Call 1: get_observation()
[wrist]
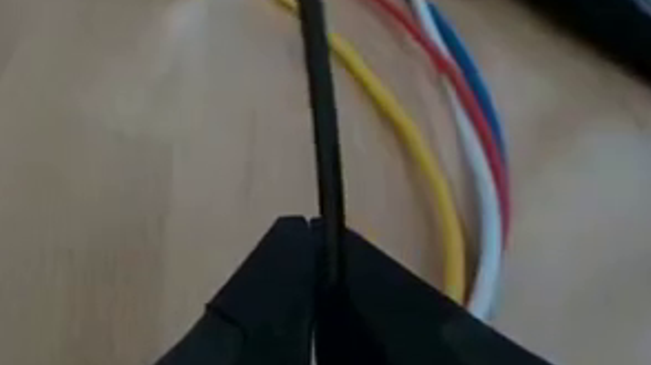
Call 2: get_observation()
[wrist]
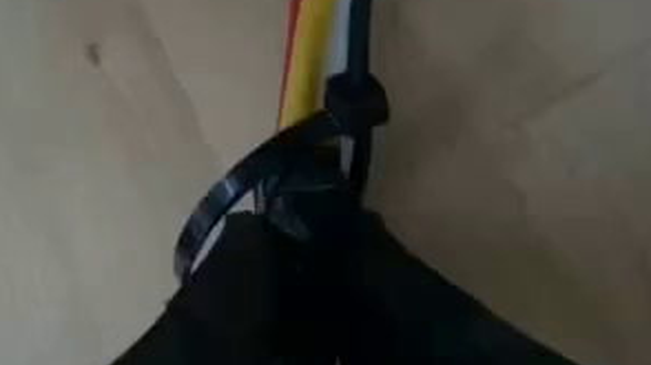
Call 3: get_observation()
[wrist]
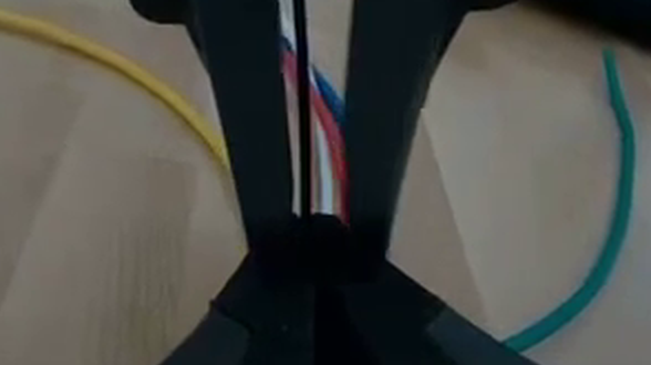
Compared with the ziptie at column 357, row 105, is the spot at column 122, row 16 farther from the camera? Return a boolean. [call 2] True
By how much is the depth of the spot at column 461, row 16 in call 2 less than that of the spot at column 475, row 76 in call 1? 167mm
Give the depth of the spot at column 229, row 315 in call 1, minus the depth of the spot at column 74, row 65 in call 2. -73mm
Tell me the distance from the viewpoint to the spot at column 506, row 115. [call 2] 107mm
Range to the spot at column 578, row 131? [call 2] 103mm
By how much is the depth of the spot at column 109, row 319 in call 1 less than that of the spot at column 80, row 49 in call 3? 135mm
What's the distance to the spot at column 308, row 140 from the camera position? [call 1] 203mm
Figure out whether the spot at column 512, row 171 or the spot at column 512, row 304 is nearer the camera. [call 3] The spot at column 512, row 304
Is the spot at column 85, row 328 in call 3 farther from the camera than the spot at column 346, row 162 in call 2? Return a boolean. True
